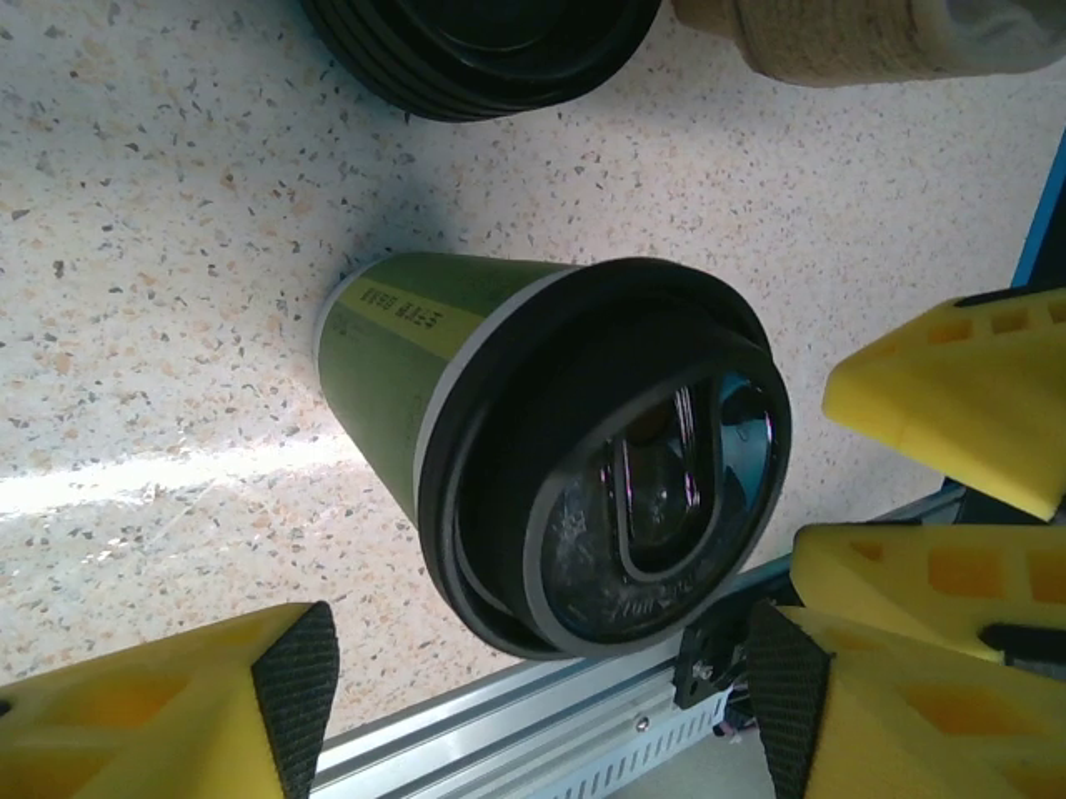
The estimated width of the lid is 8.7 cm.
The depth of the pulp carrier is 18.4 cm.
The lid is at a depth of 11.7 cm.
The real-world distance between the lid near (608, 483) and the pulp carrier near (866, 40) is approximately 15.9 cm.
